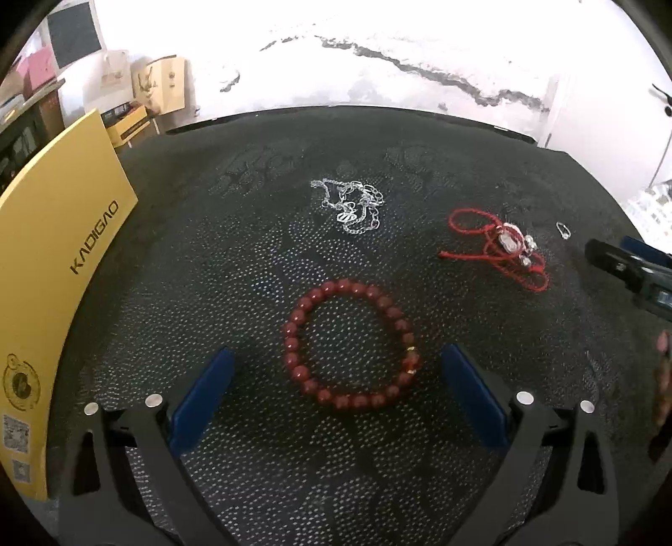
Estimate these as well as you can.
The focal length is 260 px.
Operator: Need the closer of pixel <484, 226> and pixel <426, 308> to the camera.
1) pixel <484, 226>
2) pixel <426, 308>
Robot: 2
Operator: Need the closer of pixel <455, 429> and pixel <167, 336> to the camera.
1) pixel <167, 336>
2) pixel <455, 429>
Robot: 2
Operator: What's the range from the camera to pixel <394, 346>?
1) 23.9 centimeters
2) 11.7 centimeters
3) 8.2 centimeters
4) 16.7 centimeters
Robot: 2
